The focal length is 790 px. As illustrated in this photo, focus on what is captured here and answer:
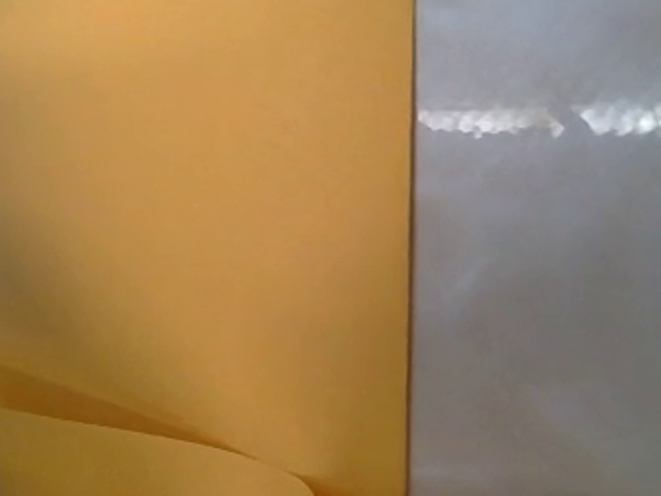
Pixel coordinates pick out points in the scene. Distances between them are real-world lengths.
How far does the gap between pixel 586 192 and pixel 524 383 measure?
1.8cm

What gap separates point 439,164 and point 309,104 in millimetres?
15

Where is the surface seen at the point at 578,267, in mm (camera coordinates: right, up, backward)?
(21, -2, -67)

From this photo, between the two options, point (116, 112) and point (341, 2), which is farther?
point (116, 112)

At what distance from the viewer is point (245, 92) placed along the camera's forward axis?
0.08 m

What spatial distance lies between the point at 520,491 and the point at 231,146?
46 mm

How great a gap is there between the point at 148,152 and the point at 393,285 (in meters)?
0.04

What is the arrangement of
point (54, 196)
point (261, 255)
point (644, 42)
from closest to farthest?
point (644, 42)
point (261, 255)
point (54, 196)

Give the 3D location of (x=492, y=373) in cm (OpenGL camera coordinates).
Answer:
(1.5, -1.2, -7.3)

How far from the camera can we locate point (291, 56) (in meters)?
0.08

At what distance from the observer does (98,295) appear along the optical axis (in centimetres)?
10.4

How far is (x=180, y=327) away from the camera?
0.10 meters

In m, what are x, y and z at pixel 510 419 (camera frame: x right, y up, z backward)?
(0.017, -0.016, -0.073)

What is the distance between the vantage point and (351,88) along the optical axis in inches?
2.98

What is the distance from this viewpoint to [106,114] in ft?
0.32

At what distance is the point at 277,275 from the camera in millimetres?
85

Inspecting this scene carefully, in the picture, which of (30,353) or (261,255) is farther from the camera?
(30,353)

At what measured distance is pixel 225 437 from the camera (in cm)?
9.4

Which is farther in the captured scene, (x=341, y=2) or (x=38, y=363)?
(x=38, y=363)

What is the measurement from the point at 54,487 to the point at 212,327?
0.04 m

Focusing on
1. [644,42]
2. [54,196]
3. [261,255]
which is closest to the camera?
[644,42]

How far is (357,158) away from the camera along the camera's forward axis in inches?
3.01

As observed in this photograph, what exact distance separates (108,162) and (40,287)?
0.03 metres
